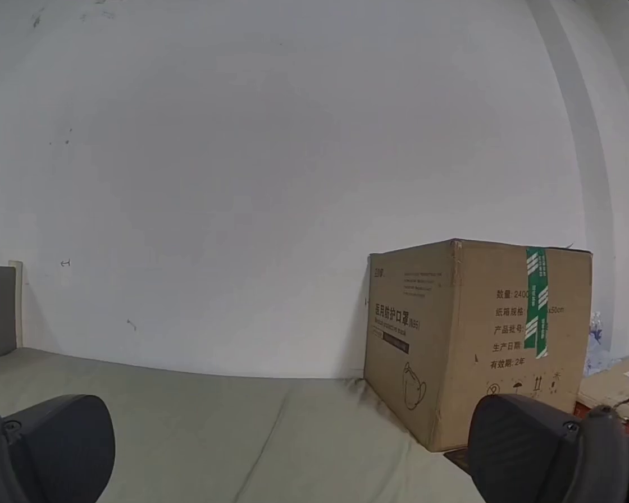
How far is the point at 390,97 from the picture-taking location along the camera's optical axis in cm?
132.5

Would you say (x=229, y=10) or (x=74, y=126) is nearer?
(x=74, y=126)

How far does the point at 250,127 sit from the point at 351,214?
54.7 cm

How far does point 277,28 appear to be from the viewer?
4.198 ft

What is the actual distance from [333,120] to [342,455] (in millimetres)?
1207

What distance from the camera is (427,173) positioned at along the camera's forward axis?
1.320 metres

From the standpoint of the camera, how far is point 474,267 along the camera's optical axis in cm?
66.0

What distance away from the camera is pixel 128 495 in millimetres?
369

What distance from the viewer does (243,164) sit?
1215 mm

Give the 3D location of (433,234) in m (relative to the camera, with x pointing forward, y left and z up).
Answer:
(1.304, -0.510, 0.072)

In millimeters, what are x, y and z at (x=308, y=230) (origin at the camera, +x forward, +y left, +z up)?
(1235, 22, 82)

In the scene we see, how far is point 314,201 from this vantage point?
1.246m

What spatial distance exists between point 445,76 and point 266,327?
1.452 meters

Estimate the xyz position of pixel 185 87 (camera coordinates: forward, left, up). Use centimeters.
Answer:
(119.8, 55.5, 72.3)

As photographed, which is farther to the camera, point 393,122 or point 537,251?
point 393,122

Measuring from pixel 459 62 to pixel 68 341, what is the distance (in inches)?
90.47

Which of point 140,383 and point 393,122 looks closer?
point 140,383

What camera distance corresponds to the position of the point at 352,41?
1323mm

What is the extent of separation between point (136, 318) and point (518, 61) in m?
2.425

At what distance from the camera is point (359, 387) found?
1.089 metres

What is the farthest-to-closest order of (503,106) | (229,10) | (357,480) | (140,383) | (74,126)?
(503,106) > (229,10) > (74,126) > (140,383) > (357,480)

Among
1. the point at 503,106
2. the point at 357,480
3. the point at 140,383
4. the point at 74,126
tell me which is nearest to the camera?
the point at 357,480

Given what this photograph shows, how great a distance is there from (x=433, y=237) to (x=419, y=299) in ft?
1.874
